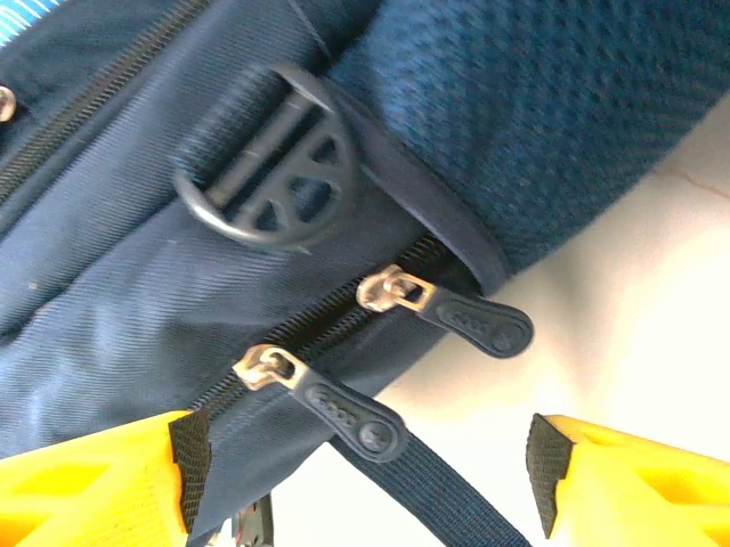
what depth is point <234, 111> at
Measure in metres. Digits only.
0.086
what depth is point <42, 277> at
Measure in metres. Digits only.
0.114
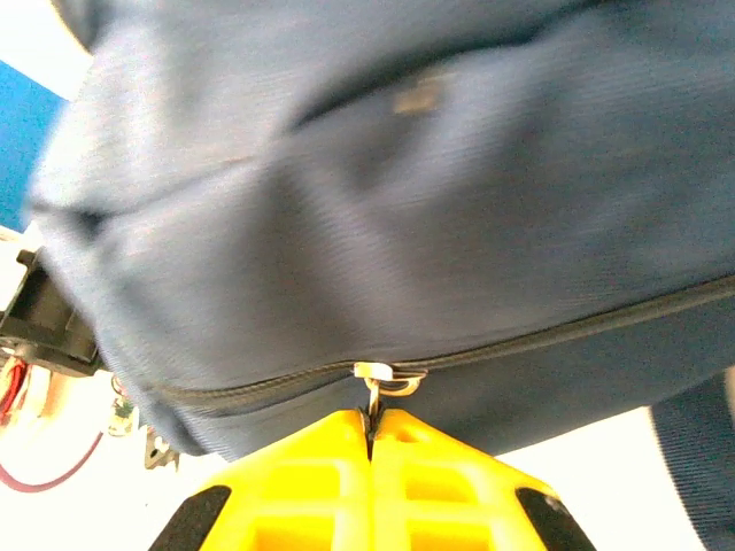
what depth is point <480, 480> at
Measure in metres. Digits only.
0.065
what depth is point <473, 350> at
Measure in metres. Digits only.
0.087
